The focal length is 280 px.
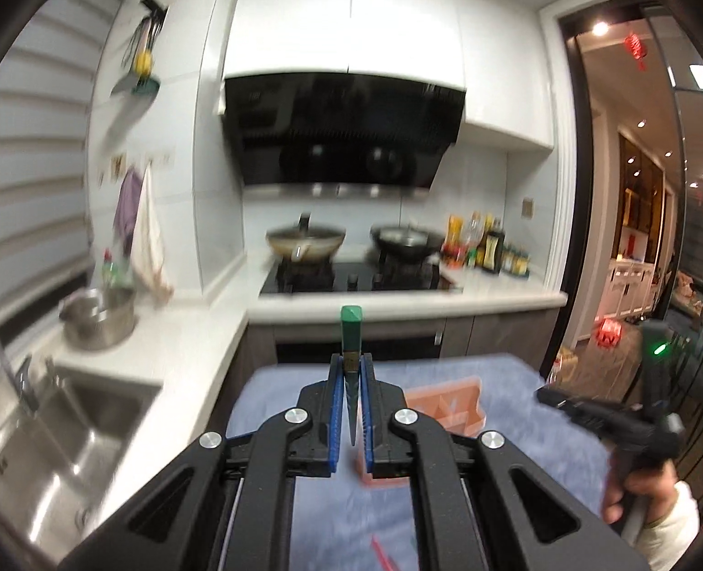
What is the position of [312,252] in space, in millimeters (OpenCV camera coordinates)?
(-139, -121, 1005)

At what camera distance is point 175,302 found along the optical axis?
0.786 m

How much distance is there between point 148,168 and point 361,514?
986 mm

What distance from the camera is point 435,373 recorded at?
0.632m

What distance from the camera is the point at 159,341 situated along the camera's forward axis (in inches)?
24.04

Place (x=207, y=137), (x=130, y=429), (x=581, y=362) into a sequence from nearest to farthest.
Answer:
(x=130, y=429) < (x=207, y=137) < (x=581, y=362)

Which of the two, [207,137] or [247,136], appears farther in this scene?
[247,136]

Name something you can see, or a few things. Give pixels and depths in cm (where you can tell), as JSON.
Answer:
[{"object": "green chopstick", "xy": [351, 329]}, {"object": "pink basket", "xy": [446, 403], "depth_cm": 38.2}]

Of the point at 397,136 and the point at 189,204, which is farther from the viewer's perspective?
the point at 397,136

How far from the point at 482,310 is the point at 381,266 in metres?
0.491

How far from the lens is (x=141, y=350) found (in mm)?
558

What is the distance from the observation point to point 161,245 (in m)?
0.706

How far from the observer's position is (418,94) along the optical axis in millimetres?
832

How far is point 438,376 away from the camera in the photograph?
619mm

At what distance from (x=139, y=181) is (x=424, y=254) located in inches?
42.08

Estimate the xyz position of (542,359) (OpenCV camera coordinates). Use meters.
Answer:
(0.949, 0.367, 1.126)

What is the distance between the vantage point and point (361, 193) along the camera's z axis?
1.309m

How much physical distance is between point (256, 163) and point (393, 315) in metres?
0.848
